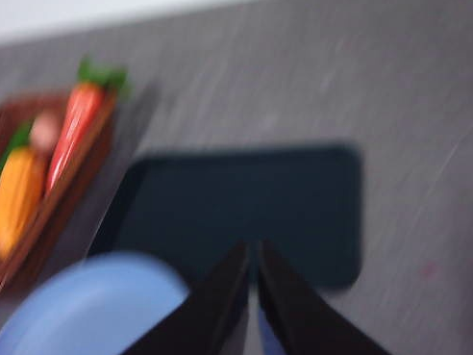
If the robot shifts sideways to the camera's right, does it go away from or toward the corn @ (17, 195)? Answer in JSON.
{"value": "away from"}
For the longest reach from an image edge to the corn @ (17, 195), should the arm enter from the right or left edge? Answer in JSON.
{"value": "right"}
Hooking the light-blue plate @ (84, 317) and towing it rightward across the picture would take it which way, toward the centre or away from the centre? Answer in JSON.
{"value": "toward the centre"}
